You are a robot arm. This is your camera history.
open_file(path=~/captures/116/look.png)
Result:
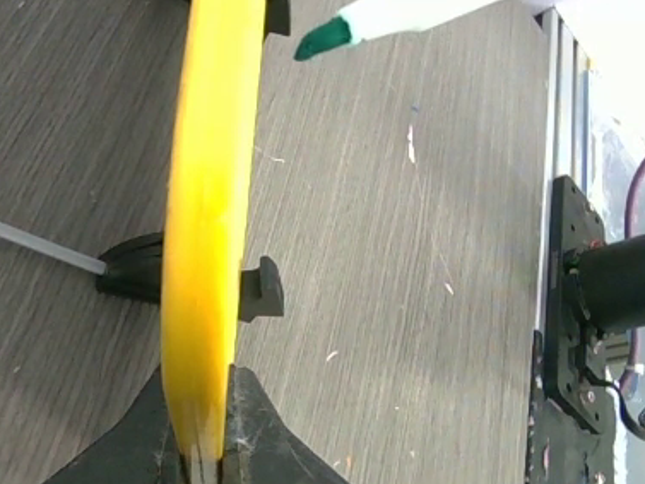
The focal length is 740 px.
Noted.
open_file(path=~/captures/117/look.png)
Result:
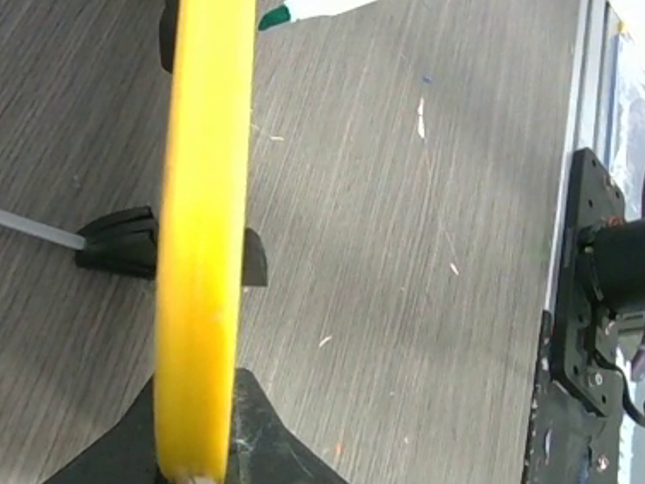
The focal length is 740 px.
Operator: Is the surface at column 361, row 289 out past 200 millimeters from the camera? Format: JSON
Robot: {"answer": true}
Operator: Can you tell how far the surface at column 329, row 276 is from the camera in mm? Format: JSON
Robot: {"answer_mm": 351}
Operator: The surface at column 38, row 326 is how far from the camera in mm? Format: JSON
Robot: {"answer_mm": 233}
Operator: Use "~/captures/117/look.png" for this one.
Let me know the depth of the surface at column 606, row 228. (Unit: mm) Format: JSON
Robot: {"answer_mm": 550}
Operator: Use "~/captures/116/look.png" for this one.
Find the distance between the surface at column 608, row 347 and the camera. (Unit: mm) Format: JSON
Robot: {"answer_mm": 573}
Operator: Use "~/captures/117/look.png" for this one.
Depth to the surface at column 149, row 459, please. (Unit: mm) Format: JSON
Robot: {"answer_mm": 89}
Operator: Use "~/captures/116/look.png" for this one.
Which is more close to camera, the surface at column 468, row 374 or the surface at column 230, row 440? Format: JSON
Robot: {"answer": "surface at column 230, row 440"}
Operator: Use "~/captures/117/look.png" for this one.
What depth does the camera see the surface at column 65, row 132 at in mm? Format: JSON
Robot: {"answer_mm": 259}
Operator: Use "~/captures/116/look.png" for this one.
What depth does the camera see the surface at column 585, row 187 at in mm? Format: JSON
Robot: {"answer_mm": 671}
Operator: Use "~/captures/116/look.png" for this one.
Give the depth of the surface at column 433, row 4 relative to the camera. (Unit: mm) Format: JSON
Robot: {"answer_mm": 92}
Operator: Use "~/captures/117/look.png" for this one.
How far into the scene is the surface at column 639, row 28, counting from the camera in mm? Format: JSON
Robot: {"answer_mm": 767}
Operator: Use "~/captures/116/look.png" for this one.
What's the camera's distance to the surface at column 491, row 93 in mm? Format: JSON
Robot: {"answer_mm": 579}
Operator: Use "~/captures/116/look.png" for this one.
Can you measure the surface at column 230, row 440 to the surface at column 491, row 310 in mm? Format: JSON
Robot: {"answer_mm": 399}
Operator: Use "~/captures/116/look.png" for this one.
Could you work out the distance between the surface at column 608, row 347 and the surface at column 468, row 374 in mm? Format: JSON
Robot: {"answer_mm": 189}
